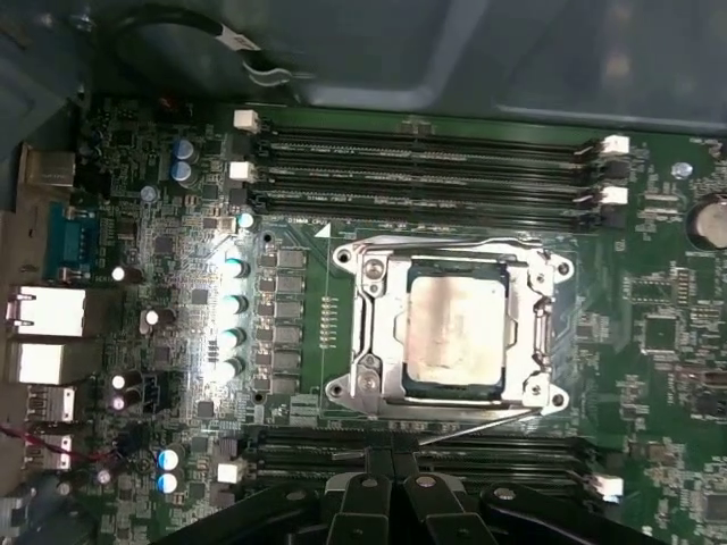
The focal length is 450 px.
Query: distance from camera to the cpu near <454, 327>?
Result: ~18.5 cm
Query: distance from camera to the spot at <24, 292>?
Result: ~15.7 cm
Query: distance from camera to the spot at <626, 258>?
Result: ~19.7 cm
Query: distance from camera to the spot at <317, 434>?
Result: ~18.7 cm
Query: distance from camera to the spot at <174, 43>?
Result: ~15.1 cm
Query: distance from camera to the spot at <33, 292>?
Result: ~15.7 cm
Query: Say how far the spot at <33, 292> is from the cpu near <454, 327>.
Result: ~15.7 cm
